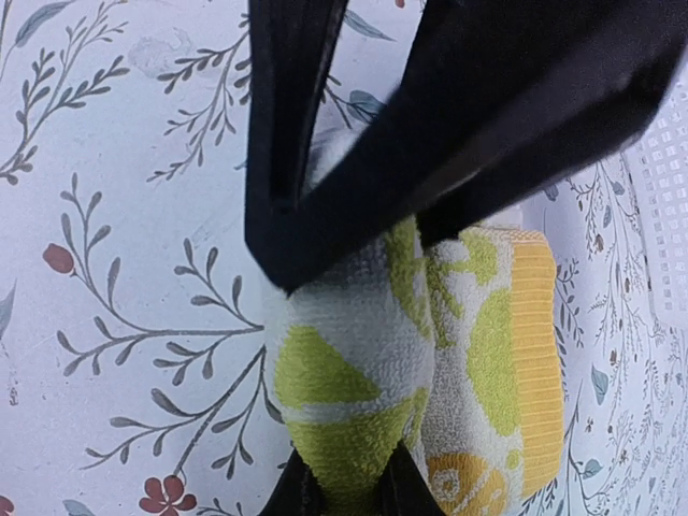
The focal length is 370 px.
### So is the white perforated plastic basket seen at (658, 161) left of the fingers, or right of them?
A) right
B) left
A

### How far ahead, along the approach direction, is the white perforated plastic basket from the gripper fingers?
A) 14.6 cm
B) 24.8 cm
A

